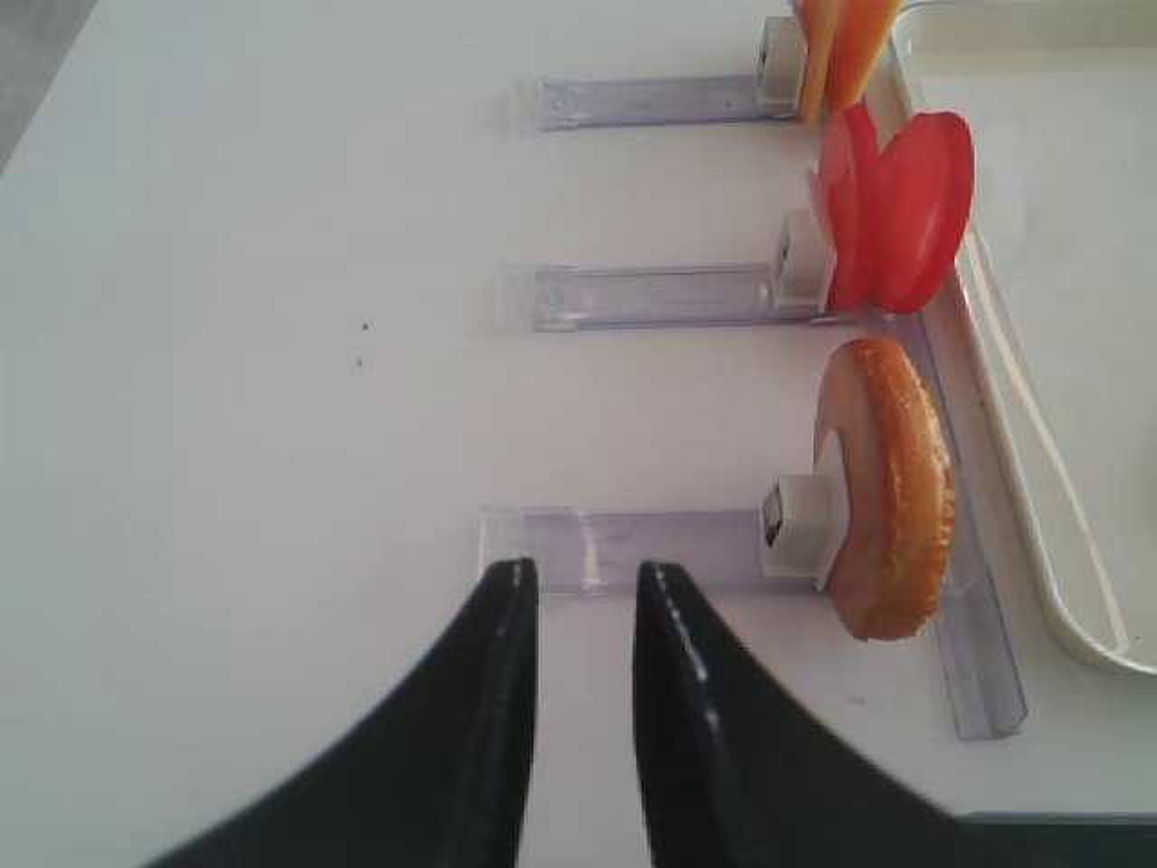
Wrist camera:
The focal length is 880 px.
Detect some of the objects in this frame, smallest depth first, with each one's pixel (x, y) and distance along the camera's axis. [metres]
brown toy bread: [886, 577], 0.252 m
red toy tomato slice: [928, 170], 0.339 m
red toy tomato slice: [848, 183], 0.348 m
white tray: [1056, 264], 0.407 m
clear plastic rail: [546, 299], 0.411 m
clear plastic rail: [541, 105], 0.488 m

